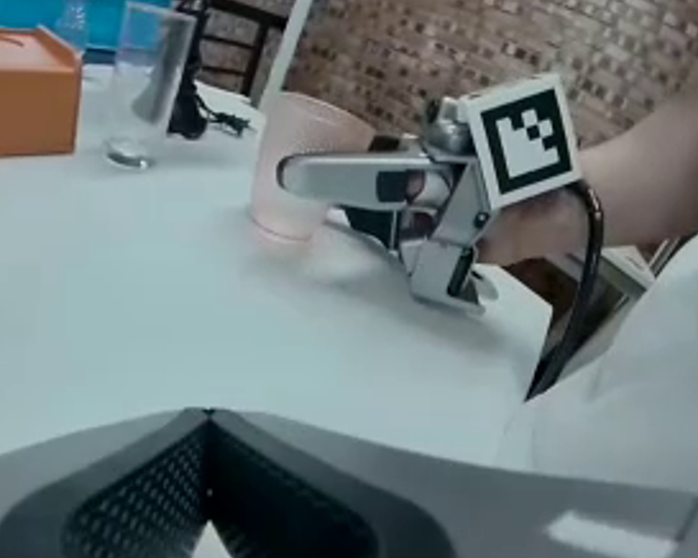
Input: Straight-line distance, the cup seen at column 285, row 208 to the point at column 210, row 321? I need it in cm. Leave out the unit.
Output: 11.6
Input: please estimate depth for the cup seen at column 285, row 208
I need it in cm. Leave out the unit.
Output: 27.9
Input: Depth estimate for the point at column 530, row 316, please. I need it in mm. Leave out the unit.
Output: 407
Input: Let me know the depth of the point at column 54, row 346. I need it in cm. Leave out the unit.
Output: 13.0
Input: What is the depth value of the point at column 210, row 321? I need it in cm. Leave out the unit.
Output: 19.3
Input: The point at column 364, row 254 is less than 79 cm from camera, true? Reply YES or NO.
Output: YES
